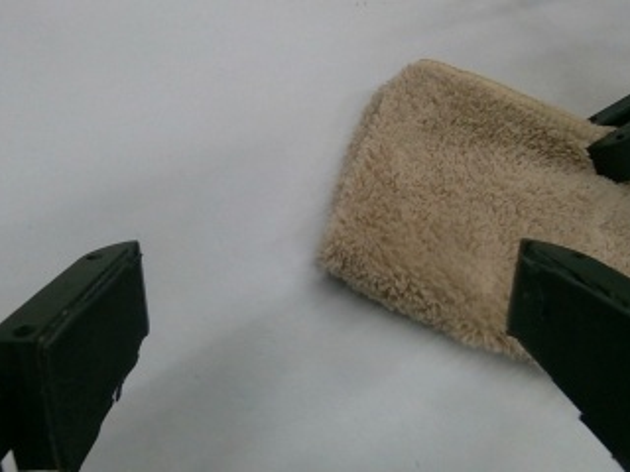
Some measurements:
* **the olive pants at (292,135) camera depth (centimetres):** Olive pants not found.
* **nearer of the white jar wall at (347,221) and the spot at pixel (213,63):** White jar wall not found.
